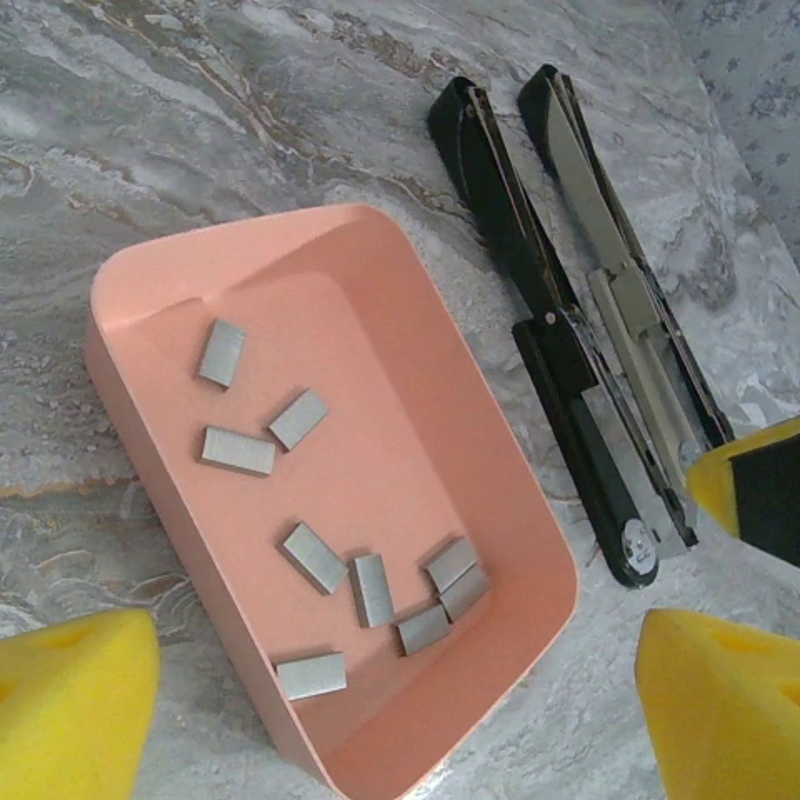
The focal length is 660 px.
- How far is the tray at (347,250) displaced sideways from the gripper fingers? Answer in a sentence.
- Taken left-right from the claw, the tray is located 2.1 centimetres left.
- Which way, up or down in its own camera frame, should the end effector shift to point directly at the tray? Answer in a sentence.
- To face the tray head-on, the arm should shift in its camera frame up.
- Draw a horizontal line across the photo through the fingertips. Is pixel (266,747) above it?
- No.
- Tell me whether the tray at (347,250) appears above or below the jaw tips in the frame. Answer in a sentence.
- The tray at (347,250) appears above the jaw tips in the frame.
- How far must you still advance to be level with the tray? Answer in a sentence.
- Only counting the approach direction, the tray is forward of the fingertip plane by 20.4 centimetres.
